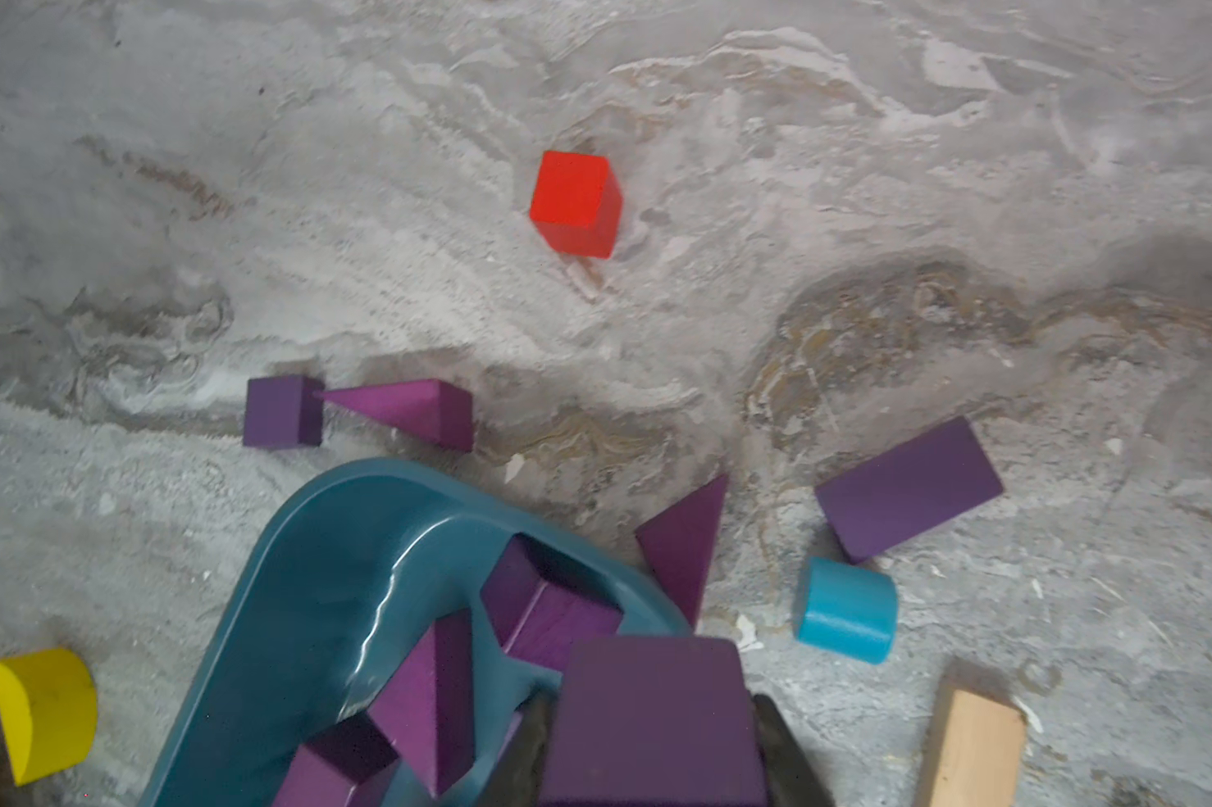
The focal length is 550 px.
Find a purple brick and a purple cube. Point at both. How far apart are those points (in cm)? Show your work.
Purple brick: at (898, 494), depth ≈ 20.5 cm
Purple cube: at (652, 804), depth ≈ 6.8 cm
Offset across the image ≈ 9.2 cm
Depth offset = 20.5 − 6.8 = 13.7 cm
Distance = √(offset across the image² + depth offset²) = √(9.2² + 13.7²) = 16.5 cm
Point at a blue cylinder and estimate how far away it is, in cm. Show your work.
Pixel: (849, 596)
Edges: (799, 599), (895, 621)
Apparent span = √((895 − 799)² + (621 − 599)²) = 98 px
Physical span ≈ 3.2 cm
Distance from the camera = focal length × physical span ÷ apparent span = 550 × 3.2 ÷ 98 = 18.0 cm
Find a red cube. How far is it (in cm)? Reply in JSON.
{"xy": [576, 207], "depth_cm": 22.9}
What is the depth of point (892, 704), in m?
0.208
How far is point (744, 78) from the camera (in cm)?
25.8
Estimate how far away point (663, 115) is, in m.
0.262
